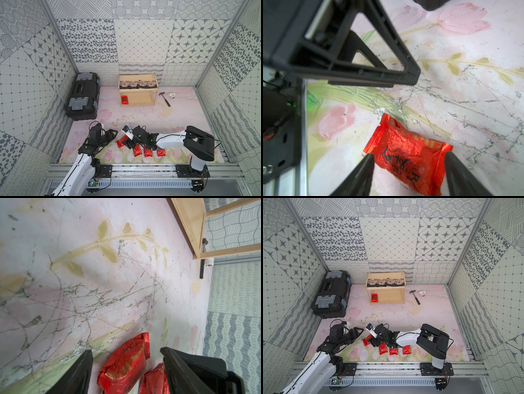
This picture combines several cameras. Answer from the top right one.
Sideways, where's the red tea bag seen at column 405, row 144 compared to the fingertips?
left 0.3 centimeters
Find the depth of the red tea bag seen at column 405, row 144.
12.0 centimeters
